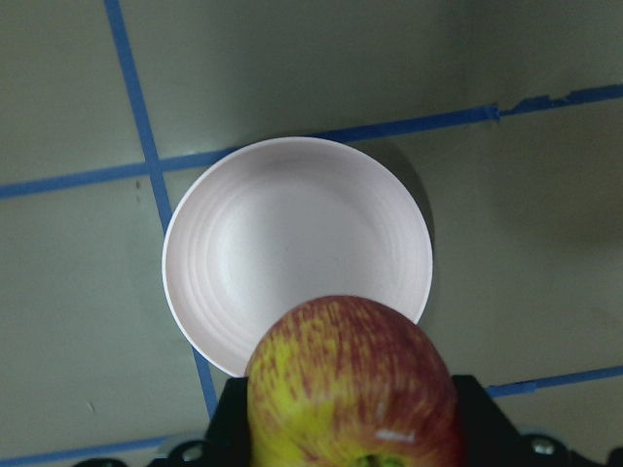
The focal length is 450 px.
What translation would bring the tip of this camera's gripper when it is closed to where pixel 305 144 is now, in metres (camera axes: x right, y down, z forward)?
(-0.019, -0.120, 0.152)

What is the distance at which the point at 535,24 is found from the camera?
316mm

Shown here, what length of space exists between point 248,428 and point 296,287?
0.748 ft

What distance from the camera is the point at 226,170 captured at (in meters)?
0.32

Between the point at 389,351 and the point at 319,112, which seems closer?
the point at 389,351

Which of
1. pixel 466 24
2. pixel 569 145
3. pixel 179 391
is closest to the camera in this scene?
pixel 466 24

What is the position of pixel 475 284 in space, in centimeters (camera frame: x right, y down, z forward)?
(13.1, 4.3, 36.9)

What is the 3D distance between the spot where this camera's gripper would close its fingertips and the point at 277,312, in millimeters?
211

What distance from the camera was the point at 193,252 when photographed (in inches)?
13.53

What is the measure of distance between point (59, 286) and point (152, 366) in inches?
3.89

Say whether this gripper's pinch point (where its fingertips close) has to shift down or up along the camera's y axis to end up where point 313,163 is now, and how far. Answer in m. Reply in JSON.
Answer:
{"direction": "up", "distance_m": 0.109}

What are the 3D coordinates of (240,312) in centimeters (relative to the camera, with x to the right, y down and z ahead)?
(-6.1, 6.5, 36.5)

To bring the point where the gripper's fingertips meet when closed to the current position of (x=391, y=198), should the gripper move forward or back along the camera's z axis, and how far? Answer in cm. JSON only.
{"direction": "forward", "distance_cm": 17.0}

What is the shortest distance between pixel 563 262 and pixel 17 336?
1.482 feet

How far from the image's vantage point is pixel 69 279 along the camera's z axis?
35.7 cm

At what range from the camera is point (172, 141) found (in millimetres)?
331

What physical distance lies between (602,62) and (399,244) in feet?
0.64

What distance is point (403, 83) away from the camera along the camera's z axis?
1.065 feet

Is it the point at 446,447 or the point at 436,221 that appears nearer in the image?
the point at 446,447

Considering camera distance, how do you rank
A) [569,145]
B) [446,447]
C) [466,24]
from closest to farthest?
[446,447]
[466,24]
[569,145]

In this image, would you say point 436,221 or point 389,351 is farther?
point 436,221

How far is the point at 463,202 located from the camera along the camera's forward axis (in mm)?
350

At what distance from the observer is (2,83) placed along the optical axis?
1.038 feet

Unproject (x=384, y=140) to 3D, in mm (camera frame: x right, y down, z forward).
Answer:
(52, -69, 335)

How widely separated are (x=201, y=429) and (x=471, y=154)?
0.33m

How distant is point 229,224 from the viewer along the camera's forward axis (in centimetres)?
34.5

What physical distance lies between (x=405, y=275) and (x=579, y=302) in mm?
155
